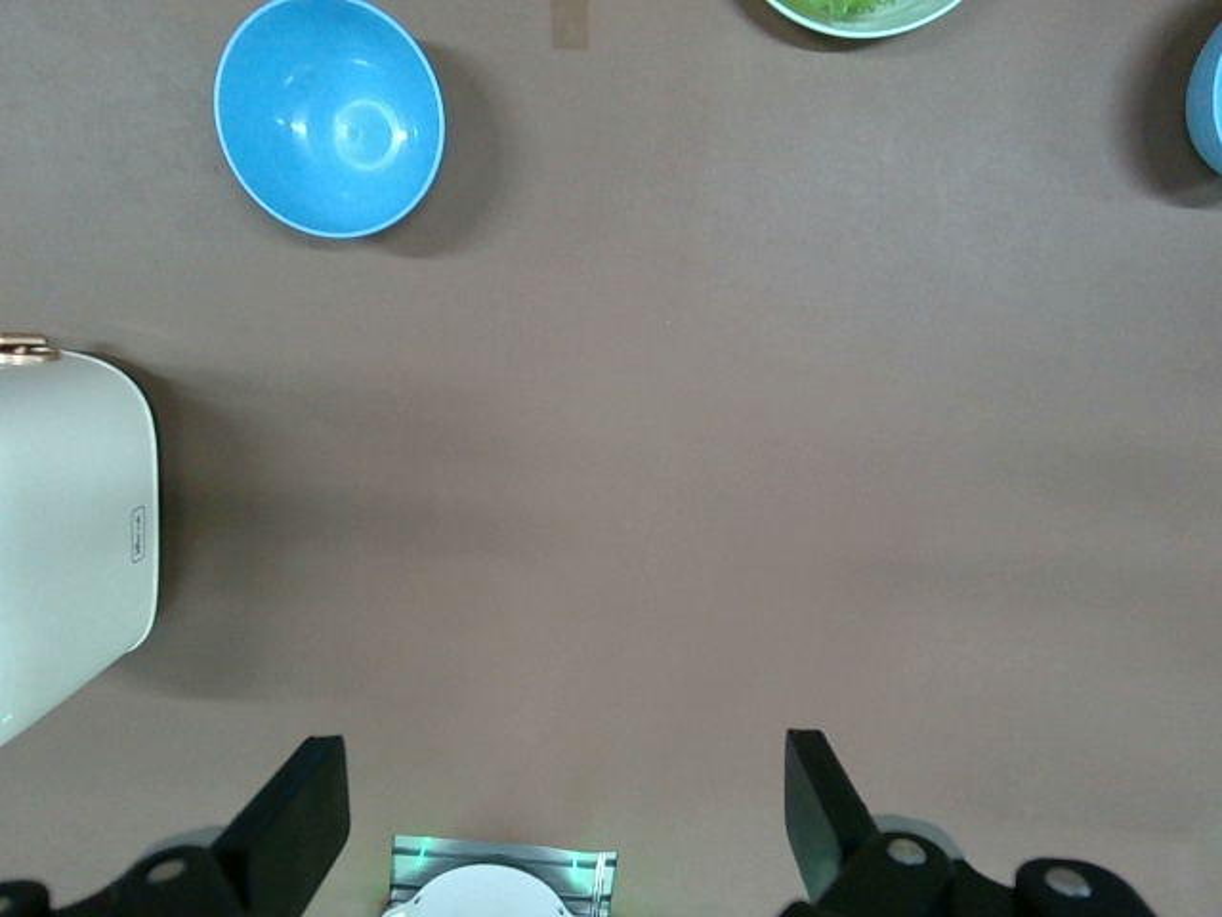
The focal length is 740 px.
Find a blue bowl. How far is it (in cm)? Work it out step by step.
Pixel: (329, 94)
Edge pixels: (216, 119), (443, 119)
Size in pixels = 443 - 216 = 227 px
Real size: about 13.6 cm
Distance = focal length * real size / size in pixels = 740 * 13.6 / 227 = 44.3 cm
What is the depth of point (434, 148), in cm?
44.4
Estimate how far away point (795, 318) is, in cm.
52.6
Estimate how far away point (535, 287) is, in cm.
51.6
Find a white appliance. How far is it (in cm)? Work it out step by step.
Pixel: (79, 438)
Edge pixels: (79, 354), (79, 686)
Size in pixels = 686 - 354 = 332 px
Real size: about 22.1 cm
Distance = focal length * real size / size in pixels = 740 * 22.1 / 332 = 49.3 cm
